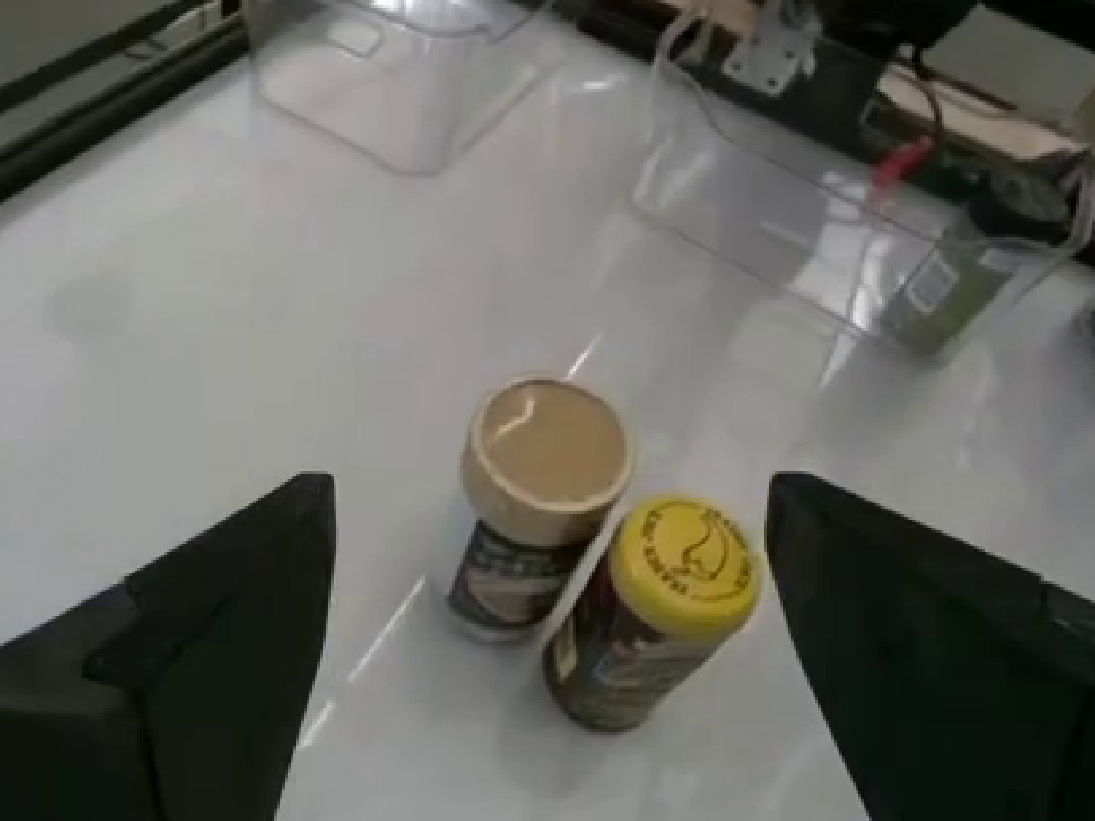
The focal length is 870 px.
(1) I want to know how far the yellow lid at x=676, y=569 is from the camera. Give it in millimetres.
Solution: 278
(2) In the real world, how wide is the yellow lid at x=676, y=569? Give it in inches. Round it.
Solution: 2
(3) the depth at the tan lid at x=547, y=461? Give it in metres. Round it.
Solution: 0.30
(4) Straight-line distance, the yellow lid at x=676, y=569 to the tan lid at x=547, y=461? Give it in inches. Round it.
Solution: 2
